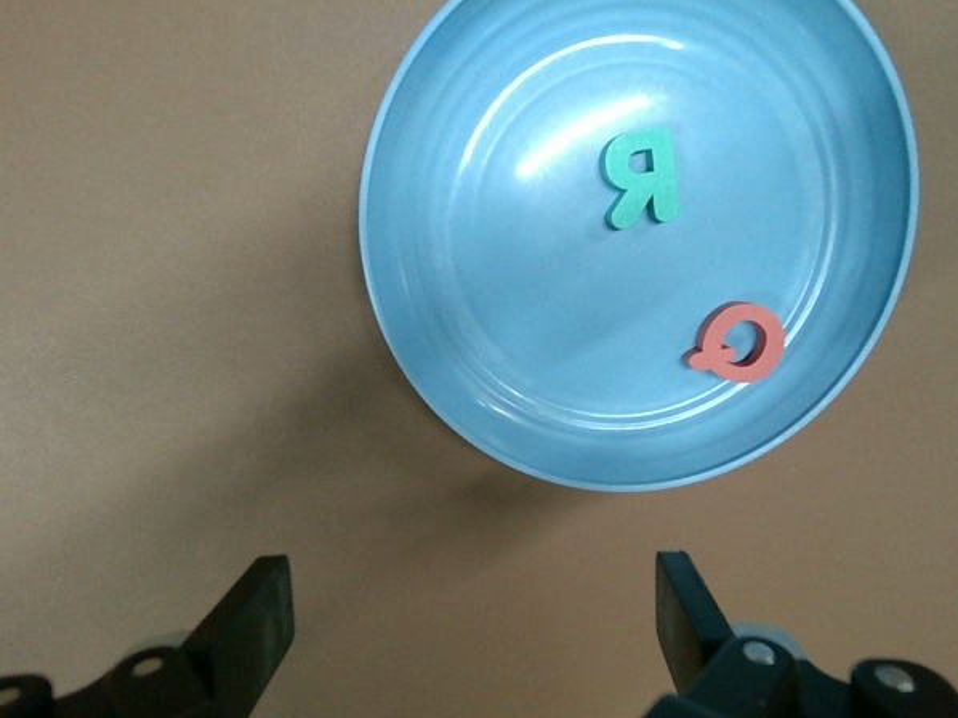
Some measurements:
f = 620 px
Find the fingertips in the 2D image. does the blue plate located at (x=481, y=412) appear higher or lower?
higher
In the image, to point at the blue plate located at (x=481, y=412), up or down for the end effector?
up
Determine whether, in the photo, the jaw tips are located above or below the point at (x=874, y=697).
above
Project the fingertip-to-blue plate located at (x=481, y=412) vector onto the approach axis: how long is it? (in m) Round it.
0.07 m
